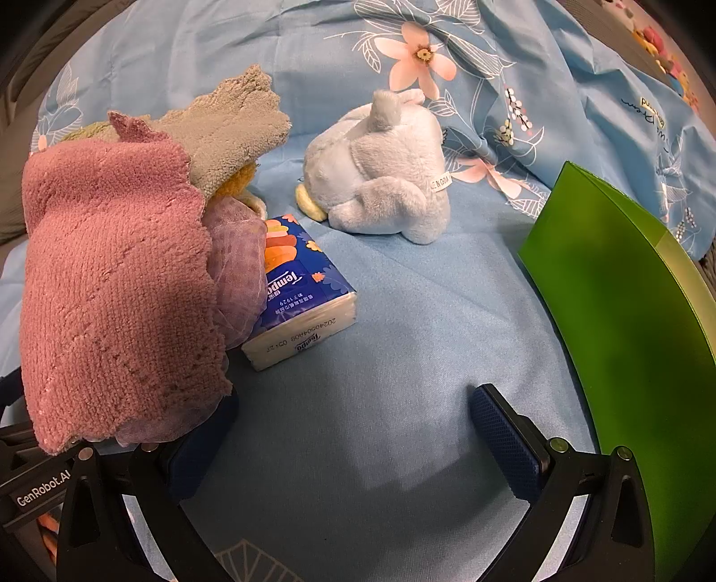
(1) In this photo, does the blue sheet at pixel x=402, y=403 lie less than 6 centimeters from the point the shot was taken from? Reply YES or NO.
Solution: NO.
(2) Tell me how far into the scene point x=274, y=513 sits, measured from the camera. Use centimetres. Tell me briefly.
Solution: Roughly 7.7 centimeters.
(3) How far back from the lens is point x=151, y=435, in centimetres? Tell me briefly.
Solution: I'd say 5.2 centimeters.
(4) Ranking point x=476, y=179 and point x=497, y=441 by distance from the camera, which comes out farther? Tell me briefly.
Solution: Point x=476, y=179 sits farther back.
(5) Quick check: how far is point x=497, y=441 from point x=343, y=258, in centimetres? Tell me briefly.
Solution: ~12.3 centimeters
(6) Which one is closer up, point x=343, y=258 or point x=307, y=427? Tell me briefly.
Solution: Going with point x=307, y=427.
